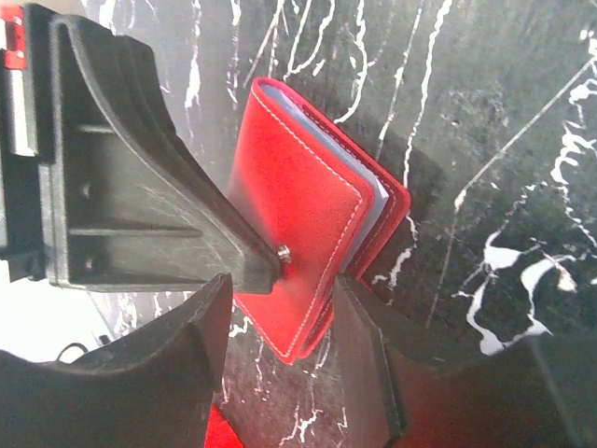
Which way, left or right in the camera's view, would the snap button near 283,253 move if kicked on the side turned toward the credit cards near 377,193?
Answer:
left
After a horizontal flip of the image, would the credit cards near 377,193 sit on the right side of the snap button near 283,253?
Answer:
no
